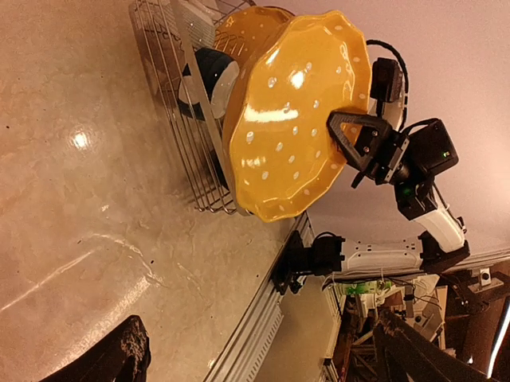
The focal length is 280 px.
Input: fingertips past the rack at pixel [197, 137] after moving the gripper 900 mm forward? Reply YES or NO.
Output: YES
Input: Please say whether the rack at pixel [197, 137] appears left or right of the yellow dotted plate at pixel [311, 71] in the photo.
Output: left
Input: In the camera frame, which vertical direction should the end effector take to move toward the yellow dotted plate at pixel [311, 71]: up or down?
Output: up
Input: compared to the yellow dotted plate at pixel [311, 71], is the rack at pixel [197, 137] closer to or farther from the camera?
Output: farther
